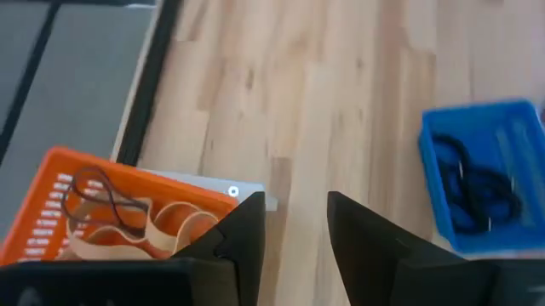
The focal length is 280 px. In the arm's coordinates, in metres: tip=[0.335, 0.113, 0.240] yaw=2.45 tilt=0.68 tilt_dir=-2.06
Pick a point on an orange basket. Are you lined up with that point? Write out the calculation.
Orange basket: at (37, 240)
Spot straight below the gripper: (317, 232)
Error right in the image ≈ -0.218 m
Error up in the image ≈ -0.012 m
Image right, in the arm's axes = (cos(yaw), sin(yaw)) = (cos(2.45), sin(2.45)) = (-0.770, 0.638)
Image up, in the arm's axes = (-sin(yaw), cos(yaw)) = (-0.638, -0.770)
Move = error right × image right + error up × image up = -0.218 × (-0.770, 0.638) + (-0.012) × (-0.638, -0.770) = (0.176, -0.130) m
New position = tip + move = (0.335, 0.113) + (0.176, -0.130) = (0.511, -0.017) m
Distance to move = √(0.176² + (-0.130)²) = 0.219 m
Lined up (within 0.02 m)? 0.219 ≥ 0.02, so no
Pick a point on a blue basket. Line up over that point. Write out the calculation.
Blue basket: at (498, 130)
Spot straight below the gripper: (317, 232)
Error right in the image ≈ 0.233 m
Error up in the image ≈ 0.119 m
Image right, in the arm's axes = (cos(yaw), sin(yaw)) = (cos(2.45), sin(2.45)) = (-0.770, 0.638)
Image up, in the arm's axes = (-sin(yaw), cos(yaw)) = (-0.638, -0.770)
Move = error right × image right + error up × image up = 0.233 × (-0.770, 0.638) + 0.119 × (-0.638, -0.770) = (-0.255, 0.057) m
New position = tip + move = (0.335, 0.113) + (-0.255, 0.057) = (0.080, 0.170) m
Distance to move = √((-0.255)² + 0.057²) = 0.261 m
Lined up before the move (within 0.02 m)? 0.261 ≥ 0.02, so no
